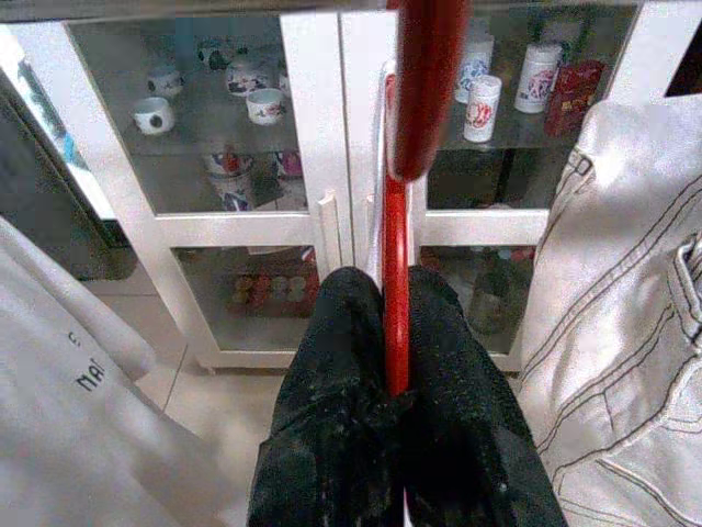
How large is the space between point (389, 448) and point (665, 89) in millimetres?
638

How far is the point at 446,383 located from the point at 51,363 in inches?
13.80

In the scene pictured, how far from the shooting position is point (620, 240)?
228mm

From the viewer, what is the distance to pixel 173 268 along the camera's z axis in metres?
0.79

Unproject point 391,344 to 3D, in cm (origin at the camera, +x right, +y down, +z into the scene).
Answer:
(0.6, 1.3, 6.8)

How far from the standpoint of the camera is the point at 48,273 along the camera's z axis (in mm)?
359

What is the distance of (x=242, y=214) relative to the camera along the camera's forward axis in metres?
0.71

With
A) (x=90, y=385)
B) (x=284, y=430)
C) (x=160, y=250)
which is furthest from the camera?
(x=160, y=250)

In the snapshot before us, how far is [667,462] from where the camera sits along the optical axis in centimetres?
27.3

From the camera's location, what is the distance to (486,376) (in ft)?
0.21

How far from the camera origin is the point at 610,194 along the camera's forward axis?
22.5 centimetres

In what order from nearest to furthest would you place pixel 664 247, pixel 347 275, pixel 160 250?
pixel 347 275
pixel 664 247
pixel 160 250

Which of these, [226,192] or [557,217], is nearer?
[557,217]

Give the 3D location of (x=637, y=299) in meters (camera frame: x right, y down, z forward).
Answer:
(0.146, 0.021, 0.224)

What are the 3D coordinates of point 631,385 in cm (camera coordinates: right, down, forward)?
(14.8, 6.8, 23.3)

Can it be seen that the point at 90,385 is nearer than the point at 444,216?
Yes

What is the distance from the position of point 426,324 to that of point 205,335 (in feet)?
3.03

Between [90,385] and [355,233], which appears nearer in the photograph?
[90,385]

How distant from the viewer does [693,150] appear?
7.74 inches

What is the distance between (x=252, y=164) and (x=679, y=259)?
2.300 ft

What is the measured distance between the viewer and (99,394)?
36.3 centimetres

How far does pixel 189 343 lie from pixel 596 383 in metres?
0.85

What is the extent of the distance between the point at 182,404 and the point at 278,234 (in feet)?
1.71
